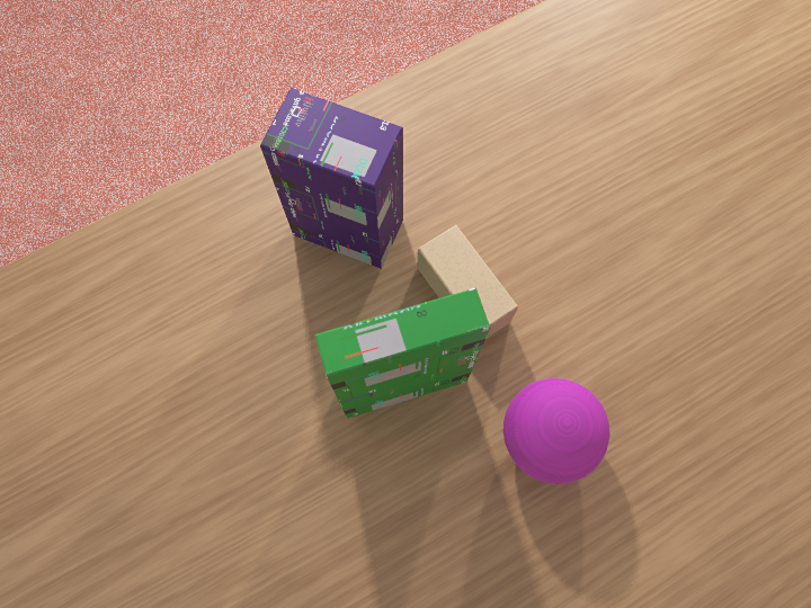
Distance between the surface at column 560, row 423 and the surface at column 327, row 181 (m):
0.170
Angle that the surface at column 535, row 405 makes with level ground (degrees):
39
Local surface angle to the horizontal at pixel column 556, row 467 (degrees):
52
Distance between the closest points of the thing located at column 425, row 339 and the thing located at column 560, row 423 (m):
0.027
